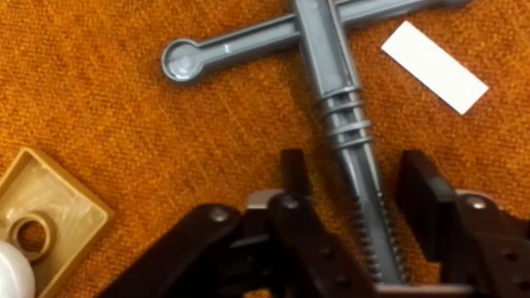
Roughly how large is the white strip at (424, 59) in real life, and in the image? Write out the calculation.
True size ≈ 3.6 cm
Opposite edges: (393, 34), (475, 101)
Size in pixels = sqrt((475 - 393)^2 + (101 - 34)^2) = 106 px
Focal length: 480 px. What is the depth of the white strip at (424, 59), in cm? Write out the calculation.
Depth = focal length * true size / size in pixels = 480 * 3.6 / 106 = 16.3 cm
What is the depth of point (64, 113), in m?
0.176
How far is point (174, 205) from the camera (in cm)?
16.8
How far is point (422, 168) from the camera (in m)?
0.152
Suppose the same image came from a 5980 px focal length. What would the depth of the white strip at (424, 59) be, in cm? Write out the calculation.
Depth = focal length * true size / size in pixels = 5980 * 3.6 / 106 = 203.1 cm
